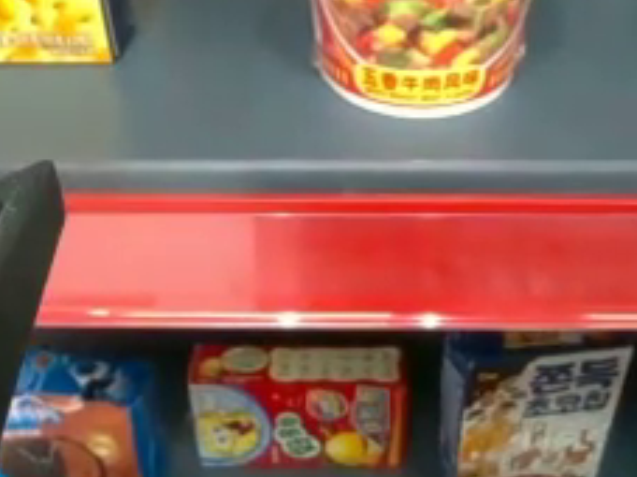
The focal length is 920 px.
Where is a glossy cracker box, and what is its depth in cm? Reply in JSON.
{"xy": [293, 405], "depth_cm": 63.4}
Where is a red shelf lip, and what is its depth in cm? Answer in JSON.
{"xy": [405, 262], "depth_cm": 27.1}
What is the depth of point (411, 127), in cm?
28.7
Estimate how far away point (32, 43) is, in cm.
30.9
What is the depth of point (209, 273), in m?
0.27
